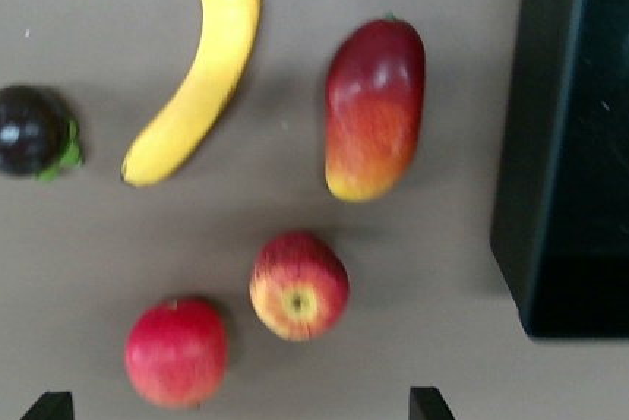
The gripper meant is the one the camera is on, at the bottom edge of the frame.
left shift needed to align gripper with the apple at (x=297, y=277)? No
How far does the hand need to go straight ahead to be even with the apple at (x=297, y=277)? About 21.9 centimeters along the axis.
